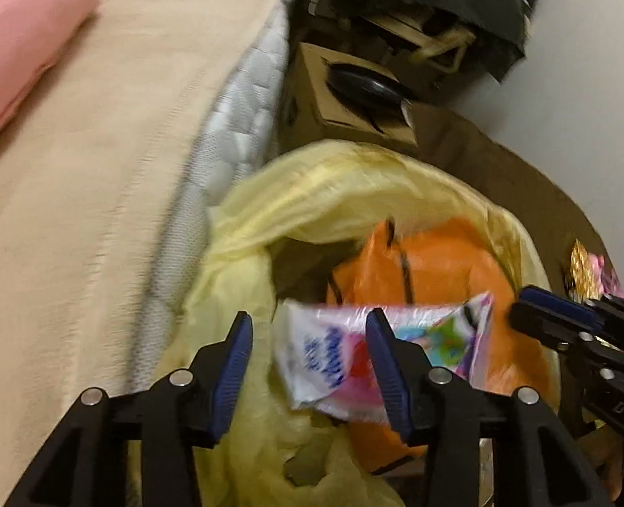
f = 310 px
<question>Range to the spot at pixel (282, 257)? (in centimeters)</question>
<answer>17.3</answer>
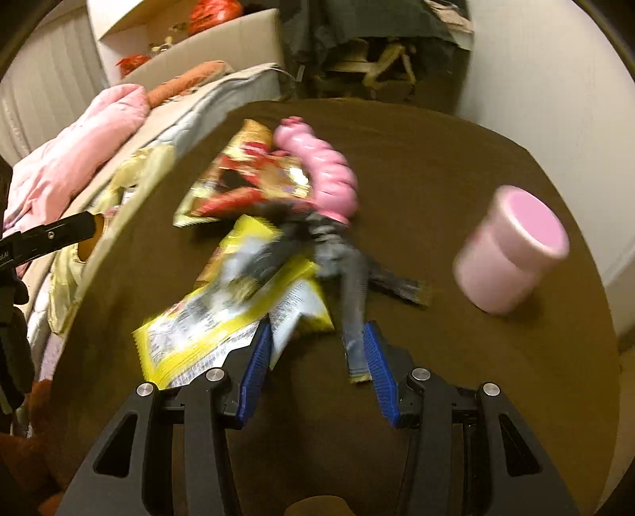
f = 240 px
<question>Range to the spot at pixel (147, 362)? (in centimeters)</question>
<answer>11.1</answer>
